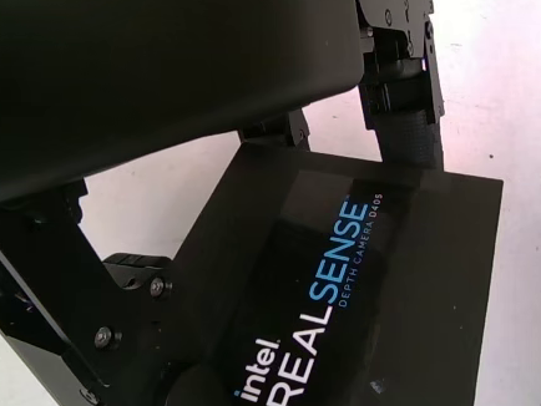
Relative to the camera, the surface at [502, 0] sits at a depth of 11.6 in.
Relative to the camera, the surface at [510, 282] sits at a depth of 9.2 in.
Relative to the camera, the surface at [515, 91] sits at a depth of 10.7 in.
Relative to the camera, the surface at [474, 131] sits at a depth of 10.4 in.
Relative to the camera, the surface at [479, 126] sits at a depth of 10.5 in.
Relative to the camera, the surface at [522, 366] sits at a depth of 8.6 in.
